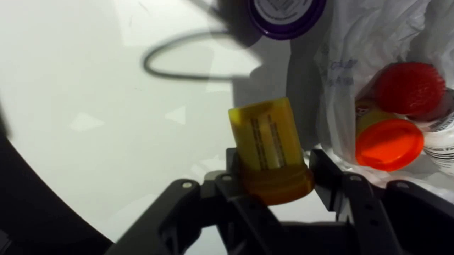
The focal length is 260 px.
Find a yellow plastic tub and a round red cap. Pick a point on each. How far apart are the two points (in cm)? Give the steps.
Yellow plastic tub: pixel (264, 138), depth ≈ 15.1 cm
Round red cap: pixel (409, 88), depth ≈ 20.7 cm
Gap across the image ≈ 12.9 cm
Depth gap = 20.7 - 15.1 = 5.6 cm
Total distance = sqrt(gap across the image^2 + depth gap^2) = sqrt(12.9^2 + 5.6^2) = 14.1 cm
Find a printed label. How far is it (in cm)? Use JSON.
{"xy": [439, 151], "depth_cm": 23.2}
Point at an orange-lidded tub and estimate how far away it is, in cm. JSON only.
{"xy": [388, 145], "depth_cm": 21.0}
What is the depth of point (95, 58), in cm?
23.4
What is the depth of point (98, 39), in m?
0.225
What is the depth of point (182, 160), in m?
0.302
